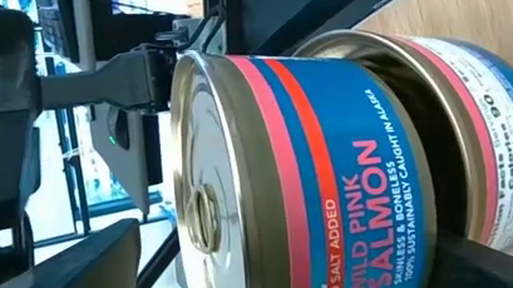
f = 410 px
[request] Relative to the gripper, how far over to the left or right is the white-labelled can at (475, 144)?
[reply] Right 4.6 centimeters.
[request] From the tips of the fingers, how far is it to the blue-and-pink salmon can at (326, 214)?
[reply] Around 3.4 centimeters.
